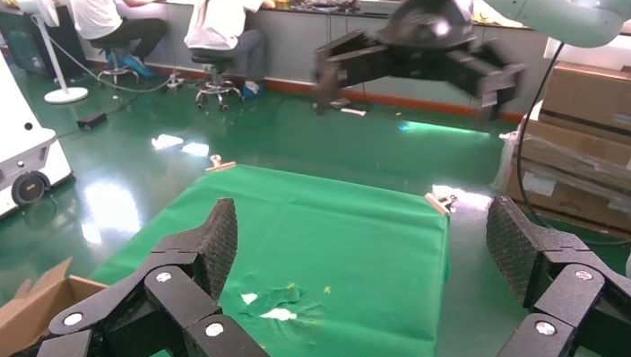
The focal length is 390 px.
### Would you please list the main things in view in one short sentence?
In view are black grippers, a green cloth held by clips, cardboard boxes, cables, white equipment and people seated on stools at a workbench.

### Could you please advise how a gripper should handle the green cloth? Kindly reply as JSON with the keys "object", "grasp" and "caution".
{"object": "green cloth", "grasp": "pinch it gently near an edge or corner", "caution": "release the clips holding it before lifting, and avoid pulling hard on the fabric"}

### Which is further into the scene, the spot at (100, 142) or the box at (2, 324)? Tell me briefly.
The more distant is the spot at (100, 142).

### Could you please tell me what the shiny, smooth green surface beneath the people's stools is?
The floor

